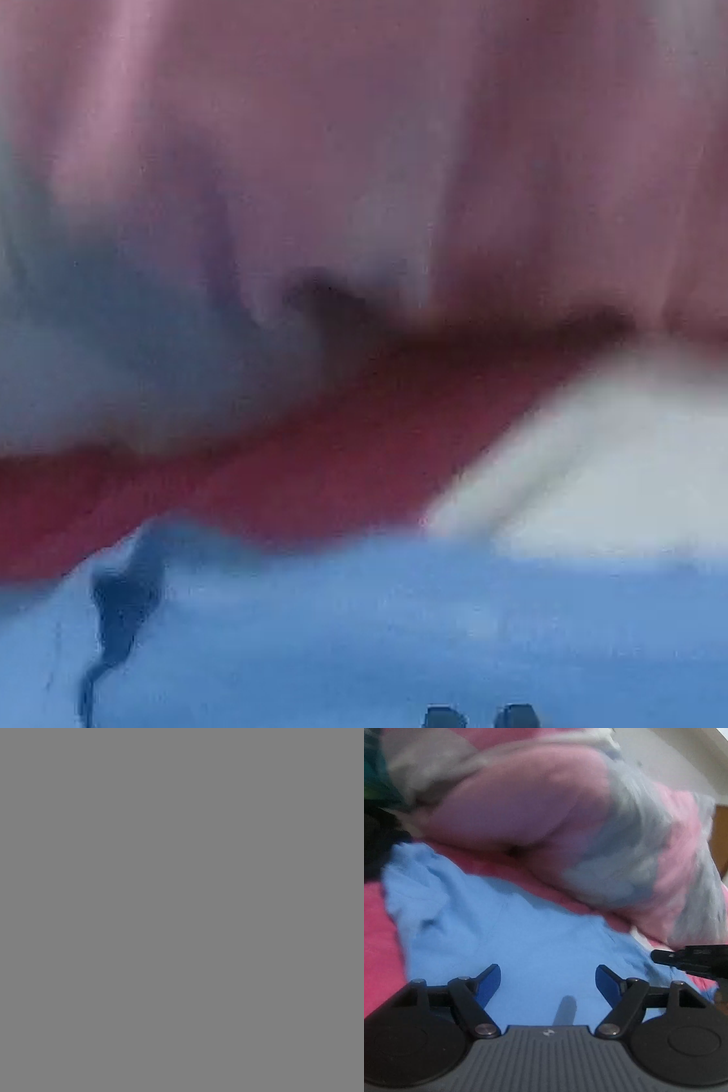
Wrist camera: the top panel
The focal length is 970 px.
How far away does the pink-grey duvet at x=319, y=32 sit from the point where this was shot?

about 163mm

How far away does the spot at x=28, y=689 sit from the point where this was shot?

about 199mm

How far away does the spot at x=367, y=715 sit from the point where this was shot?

about 158mm

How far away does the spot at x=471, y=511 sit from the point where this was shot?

about 184mm

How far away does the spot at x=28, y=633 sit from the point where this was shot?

about 216mm

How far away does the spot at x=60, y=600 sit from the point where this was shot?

about 211mm

